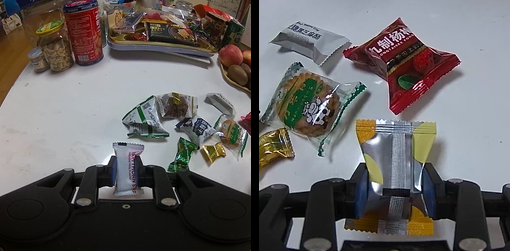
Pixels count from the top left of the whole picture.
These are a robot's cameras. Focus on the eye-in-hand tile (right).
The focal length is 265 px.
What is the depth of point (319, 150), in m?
0.194
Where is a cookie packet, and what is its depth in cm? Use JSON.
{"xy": [309, 106], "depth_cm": 20.4}
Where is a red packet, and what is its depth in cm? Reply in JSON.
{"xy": [403, 62], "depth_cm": 19.1}
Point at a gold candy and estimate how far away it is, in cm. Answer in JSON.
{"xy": [266, 152], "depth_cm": 20.2}
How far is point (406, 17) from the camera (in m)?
0.250
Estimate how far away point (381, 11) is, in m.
0.259
